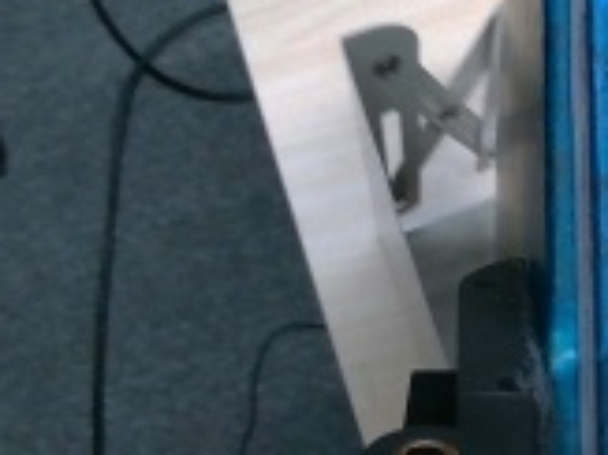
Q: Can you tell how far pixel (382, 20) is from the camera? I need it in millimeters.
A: Approx. 437 millimeters
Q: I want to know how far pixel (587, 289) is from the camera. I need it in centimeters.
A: Approx. 8.3 centimeters
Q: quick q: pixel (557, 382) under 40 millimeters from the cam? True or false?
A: False
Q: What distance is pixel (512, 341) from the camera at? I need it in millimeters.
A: Approx. 87 millimeters
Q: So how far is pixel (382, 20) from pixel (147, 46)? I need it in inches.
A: Approx. 33.3 inches
